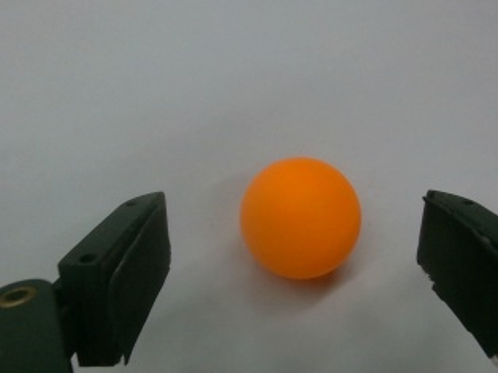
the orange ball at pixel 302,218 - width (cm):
3.7
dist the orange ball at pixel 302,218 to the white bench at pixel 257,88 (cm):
9.6
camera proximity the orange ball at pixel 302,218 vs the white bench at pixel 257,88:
orange ball
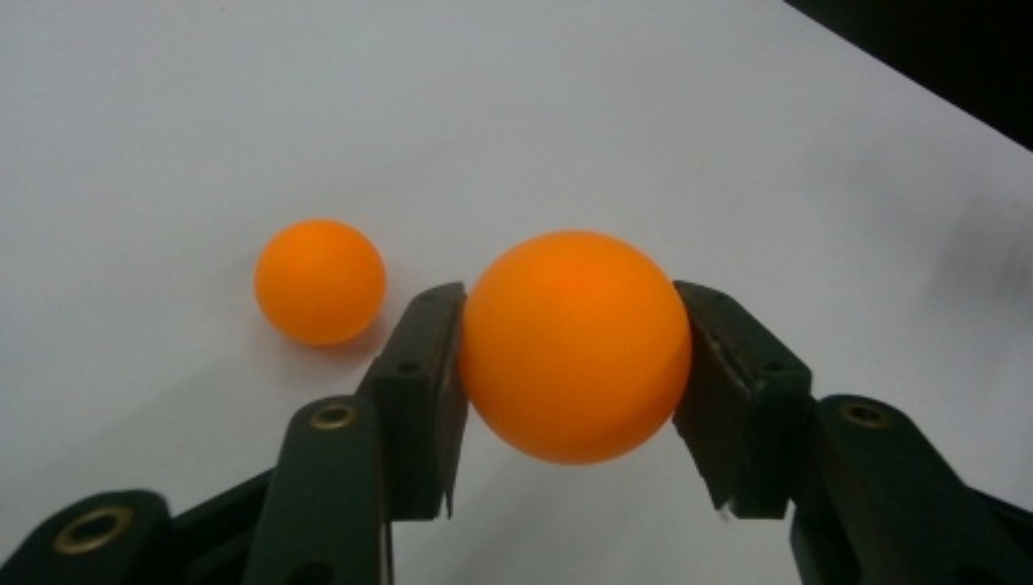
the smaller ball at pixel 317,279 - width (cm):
3.8
